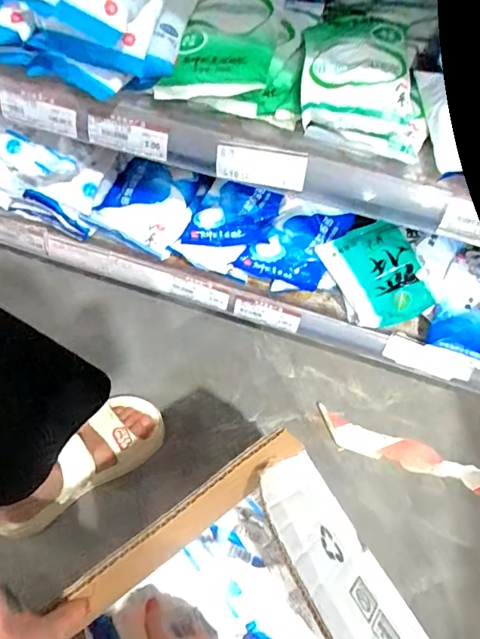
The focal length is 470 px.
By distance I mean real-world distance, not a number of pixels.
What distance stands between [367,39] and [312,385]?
45.0 cm

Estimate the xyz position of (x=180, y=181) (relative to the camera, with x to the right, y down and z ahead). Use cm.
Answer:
(-8.4, -19.6, 66.0)

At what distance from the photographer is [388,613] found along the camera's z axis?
1.390 feet

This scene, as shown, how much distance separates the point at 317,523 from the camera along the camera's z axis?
1.439 feet

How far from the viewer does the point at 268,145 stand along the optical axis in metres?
0.48

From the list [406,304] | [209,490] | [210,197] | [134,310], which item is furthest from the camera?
[134,310]

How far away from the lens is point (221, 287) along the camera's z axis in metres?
0.64

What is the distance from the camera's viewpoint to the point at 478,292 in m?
0.59

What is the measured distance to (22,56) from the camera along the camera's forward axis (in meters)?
0.47

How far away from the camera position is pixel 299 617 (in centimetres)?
49.1

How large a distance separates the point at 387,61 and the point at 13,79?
1.269ft

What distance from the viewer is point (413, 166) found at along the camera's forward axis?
460 millimetres

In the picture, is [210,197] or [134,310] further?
[134,310]

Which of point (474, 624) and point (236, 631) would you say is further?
point (474, 624)

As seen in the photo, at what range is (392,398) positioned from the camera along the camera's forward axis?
712mm

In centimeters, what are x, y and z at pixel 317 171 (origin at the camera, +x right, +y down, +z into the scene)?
(8.0, -15.2, 48.0)

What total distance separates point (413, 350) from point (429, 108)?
0.29 metres

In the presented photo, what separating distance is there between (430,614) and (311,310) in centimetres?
41.0

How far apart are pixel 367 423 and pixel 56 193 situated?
542 millimetres

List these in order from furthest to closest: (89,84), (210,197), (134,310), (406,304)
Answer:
(134,310), (210,197), (406,304), (89,84)

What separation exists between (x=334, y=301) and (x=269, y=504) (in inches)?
12.52

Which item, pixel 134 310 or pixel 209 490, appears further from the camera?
pixel 134 310

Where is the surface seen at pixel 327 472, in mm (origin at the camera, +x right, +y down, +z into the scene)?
(124, 219, 666)
